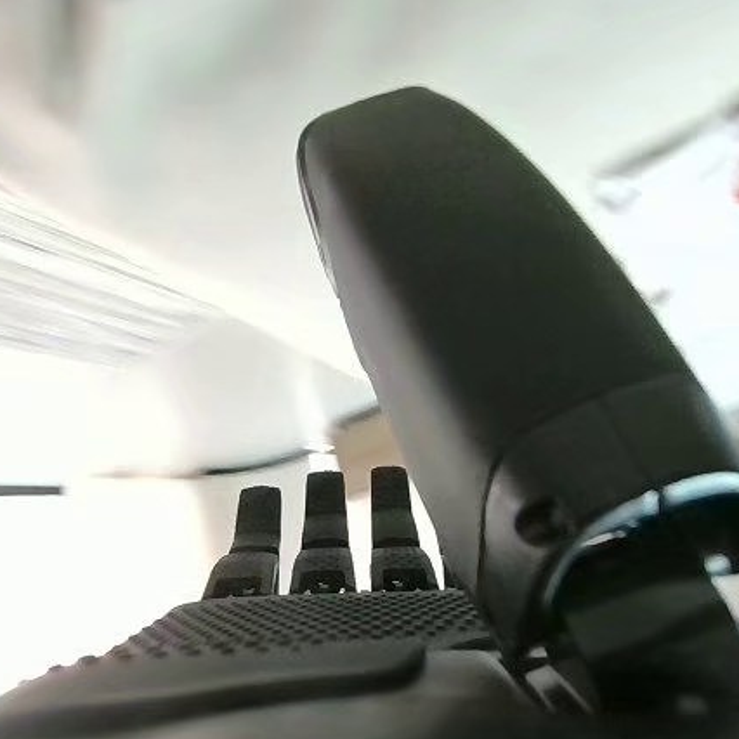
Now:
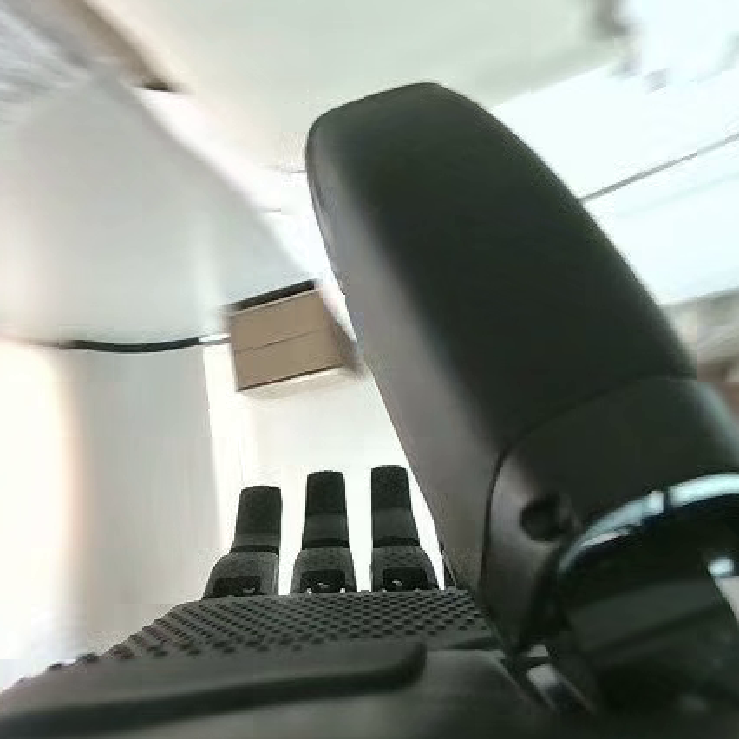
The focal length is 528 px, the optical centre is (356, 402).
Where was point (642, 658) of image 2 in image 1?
on the gripper
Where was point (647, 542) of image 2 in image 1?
on the gripper
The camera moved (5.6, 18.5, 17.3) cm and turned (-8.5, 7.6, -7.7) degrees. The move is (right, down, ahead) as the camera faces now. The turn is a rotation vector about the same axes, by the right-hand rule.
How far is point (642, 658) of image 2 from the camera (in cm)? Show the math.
In image 1: it moves with the camera, so can't triangulate
Estimated depth ≈ 4.6 cm
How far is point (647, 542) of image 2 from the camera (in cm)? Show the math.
In image 1: it moves with the camera, so can't triangulate
Estimated depth ≈ 5.1 cm
